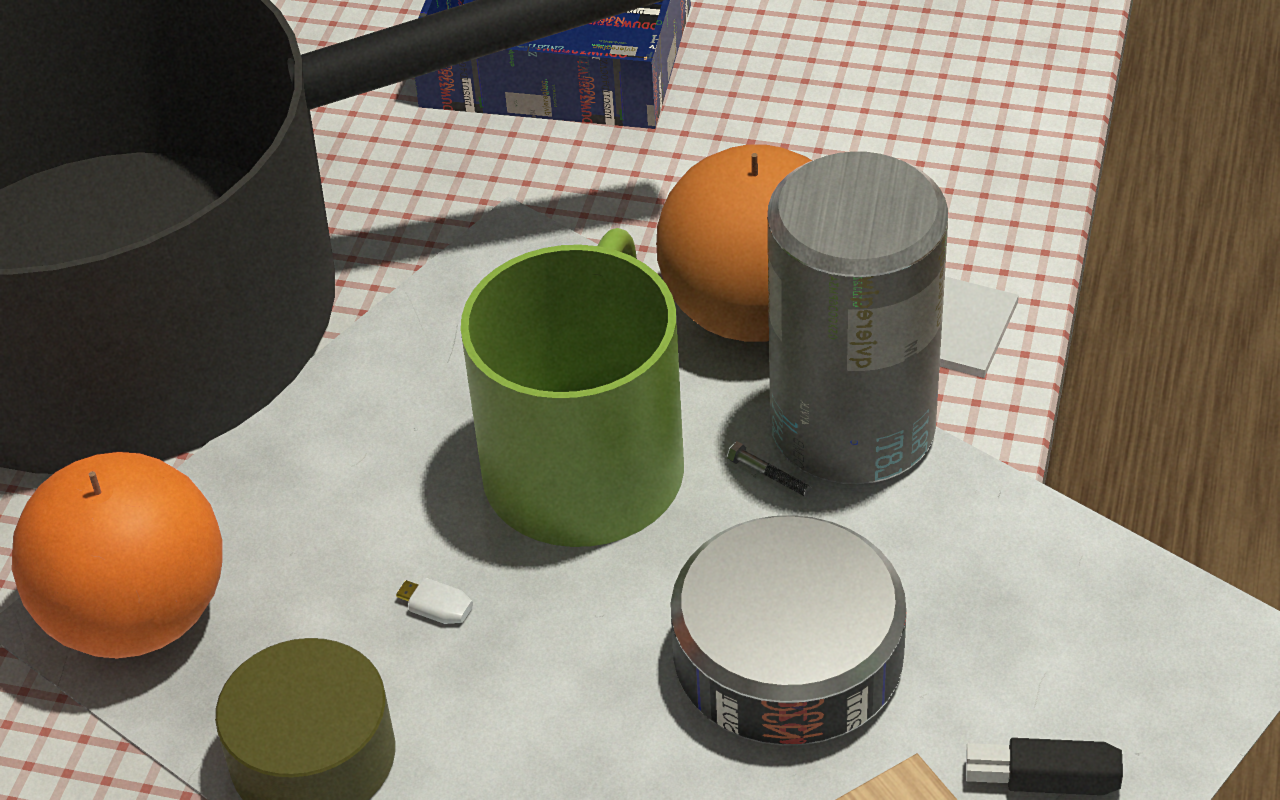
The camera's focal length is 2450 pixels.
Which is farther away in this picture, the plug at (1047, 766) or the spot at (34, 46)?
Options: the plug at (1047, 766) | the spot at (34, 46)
the spot at (34, 46)
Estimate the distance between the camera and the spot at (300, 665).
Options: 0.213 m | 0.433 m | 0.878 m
0.878 m
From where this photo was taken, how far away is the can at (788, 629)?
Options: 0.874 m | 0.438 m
0.874 m
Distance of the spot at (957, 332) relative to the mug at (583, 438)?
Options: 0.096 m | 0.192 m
0.192 m
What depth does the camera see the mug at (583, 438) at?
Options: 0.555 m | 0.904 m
0.904 m
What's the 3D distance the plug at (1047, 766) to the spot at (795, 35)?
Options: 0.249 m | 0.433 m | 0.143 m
0.433 m
